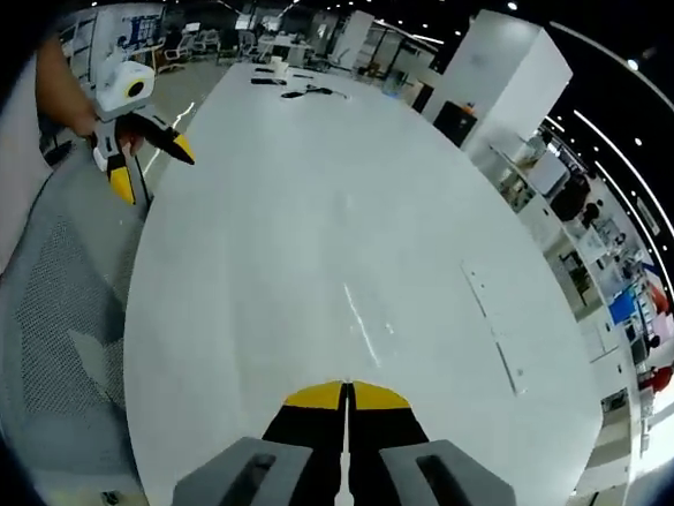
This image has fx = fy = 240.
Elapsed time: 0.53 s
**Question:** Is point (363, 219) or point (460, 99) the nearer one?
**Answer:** point (363, 219)

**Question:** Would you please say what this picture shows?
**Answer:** A gripper with yellow-tipped fingers points over a long white table in an office-like room, while a person's hand at the left holds another yellow-tipped gripper.

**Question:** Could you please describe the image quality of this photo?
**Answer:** The photo has strong wide-angle distortion with dark corners, and the background looks rather soft.

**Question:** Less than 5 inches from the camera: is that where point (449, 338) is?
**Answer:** No.

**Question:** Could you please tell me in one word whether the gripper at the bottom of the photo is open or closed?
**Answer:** Closed

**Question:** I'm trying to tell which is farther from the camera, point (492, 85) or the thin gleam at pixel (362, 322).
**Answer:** point (492, 85)

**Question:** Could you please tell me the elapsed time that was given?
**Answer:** The elapsed time given is 0.53 s.

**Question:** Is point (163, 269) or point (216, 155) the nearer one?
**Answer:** point (163, 269)

